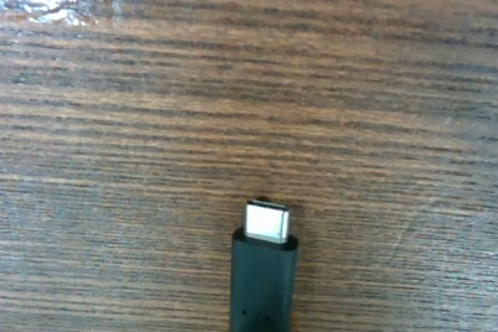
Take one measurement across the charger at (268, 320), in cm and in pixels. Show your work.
Physical size ~ 1.2 cm
Edges: (230, 319), (290, 321)
Apparent size = sqrt((290 - 230)**2 + (321 - 319)**2) = 60 px
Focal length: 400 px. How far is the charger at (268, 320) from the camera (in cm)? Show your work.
Distance = focal length * physical size / apparent size = 400 * 1.2 / 60 = 8.0 cm
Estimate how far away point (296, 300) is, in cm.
8.5
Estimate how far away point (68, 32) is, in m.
0.060
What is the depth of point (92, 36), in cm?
6.0
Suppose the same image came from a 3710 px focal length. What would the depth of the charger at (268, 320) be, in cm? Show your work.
Distance = focal length * physical size / apparent size = 3710 * 1.2 / 60 = 74.2 cm
